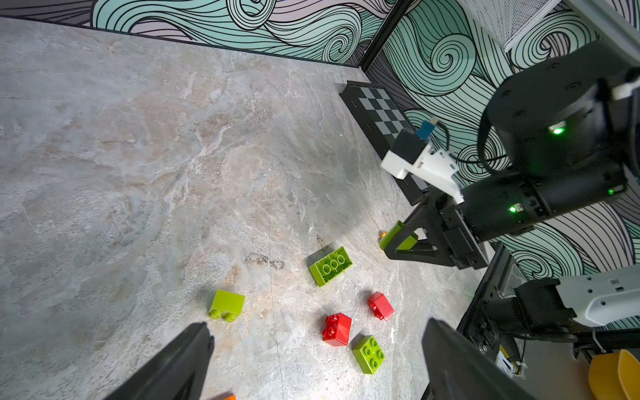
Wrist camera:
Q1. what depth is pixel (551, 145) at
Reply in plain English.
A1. Pixel (551, 145) appears at a camera distance of 0.162 m.

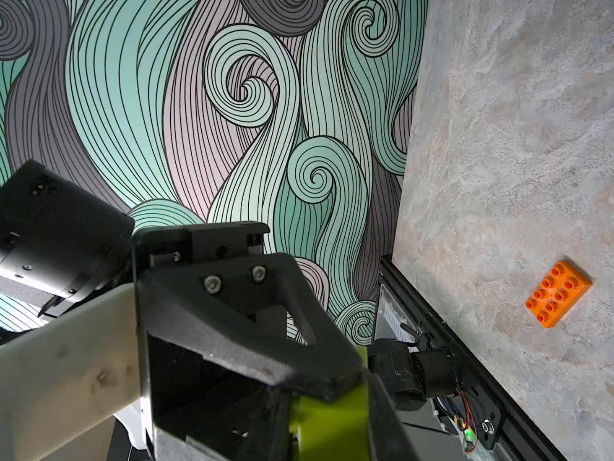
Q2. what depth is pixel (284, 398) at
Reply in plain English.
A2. Pixel (284, 398) appears at a camera distance of 0.083 m.

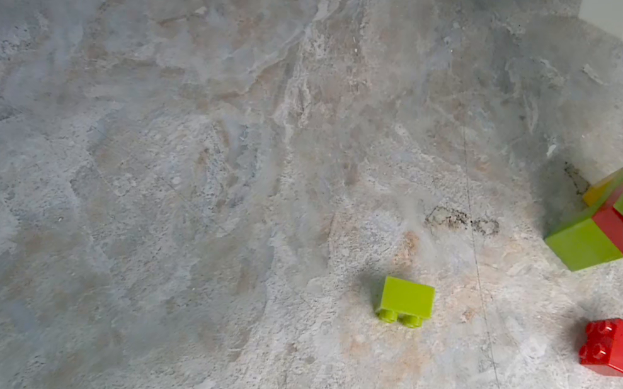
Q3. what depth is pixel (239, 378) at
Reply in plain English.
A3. Pixel (239, 378) appears at a camera distance of 0.267 m.

